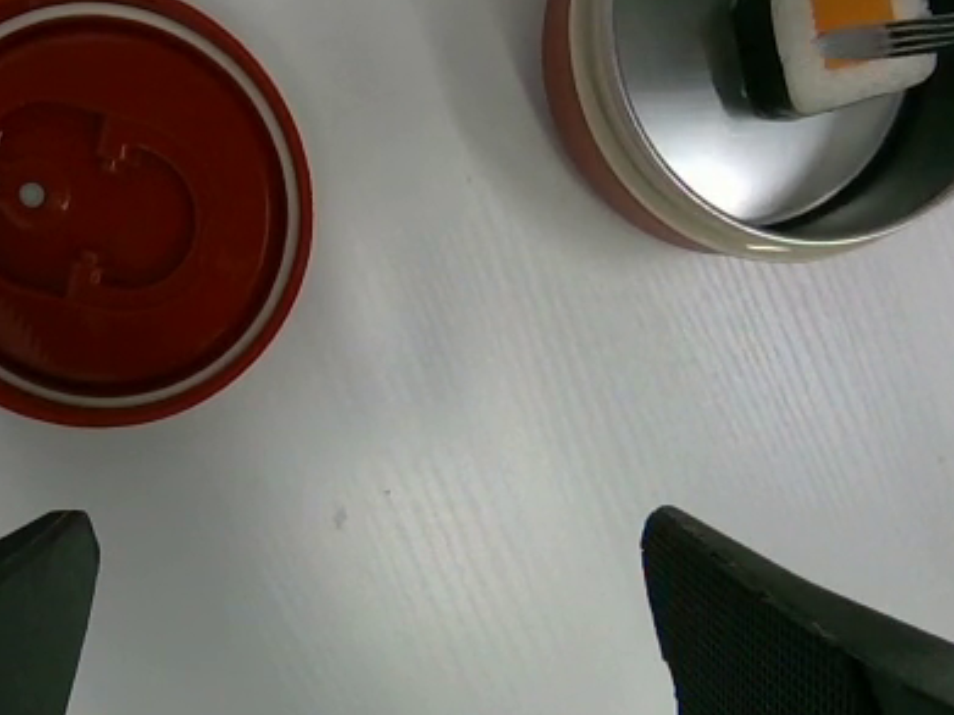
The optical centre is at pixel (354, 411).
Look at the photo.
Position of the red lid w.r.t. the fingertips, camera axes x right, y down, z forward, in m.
(-0.074, -0.075, 0.115)
